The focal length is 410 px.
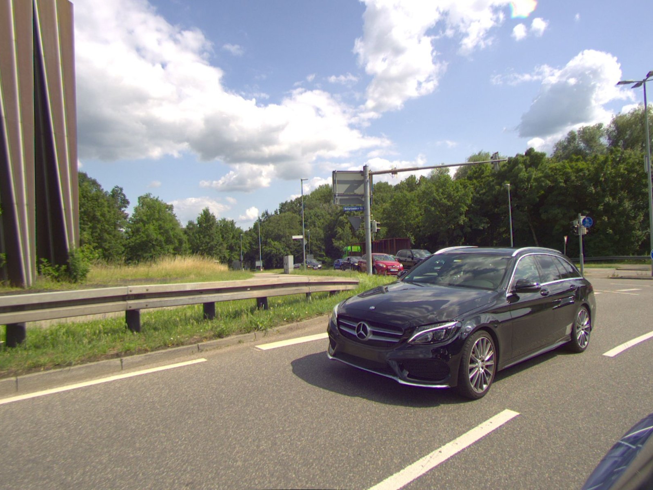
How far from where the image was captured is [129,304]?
5.23 meters

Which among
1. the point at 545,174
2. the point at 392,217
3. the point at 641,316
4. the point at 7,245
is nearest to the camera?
the point at 641,316

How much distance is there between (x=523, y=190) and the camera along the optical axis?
46.8 meters

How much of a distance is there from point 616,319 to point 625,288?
8128mm

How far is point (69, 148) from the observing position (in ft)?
54.0

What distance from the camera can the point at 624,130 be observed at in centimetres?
5887

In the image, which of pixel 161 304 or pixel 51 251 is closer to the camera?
pixel 161 304

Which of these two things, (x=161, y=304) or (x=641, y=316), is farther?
(x=641, y=316)

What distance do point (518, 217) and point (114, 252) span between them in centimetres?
5457

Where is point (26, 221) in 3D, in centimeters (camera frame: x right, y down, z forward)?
(-1104, -83, 1436)

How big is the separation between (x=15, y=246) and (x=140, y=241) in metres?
54.1

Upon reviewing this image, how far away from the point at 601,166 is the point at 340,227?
42030 millimetres

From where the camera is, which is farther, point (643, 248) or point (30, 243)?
point (643, 248)

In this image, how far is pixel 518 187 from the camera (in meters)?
49.6

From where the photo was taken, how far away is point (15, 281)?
14.2m

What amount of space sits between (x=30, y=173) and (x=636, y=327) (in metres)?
18.5

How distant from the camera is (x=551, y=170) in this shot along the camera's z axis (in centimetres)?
4661

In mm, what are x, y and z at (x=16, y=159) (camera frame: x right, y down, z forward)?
(-11266, -2998, 14116)

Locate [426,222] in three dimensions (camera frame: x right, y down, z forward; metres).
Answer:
(13.21, -2.88, 54.39)

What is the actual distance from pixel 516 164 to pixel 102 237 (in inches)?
2165

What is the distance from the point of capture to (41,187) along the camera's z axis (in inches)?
635

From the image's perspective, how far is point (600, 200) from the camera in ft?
142

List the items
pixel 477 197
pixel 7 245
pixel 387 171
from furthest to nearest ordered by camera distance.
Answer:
pixel 477 197 → pixel 387 171 → pixel 7 245
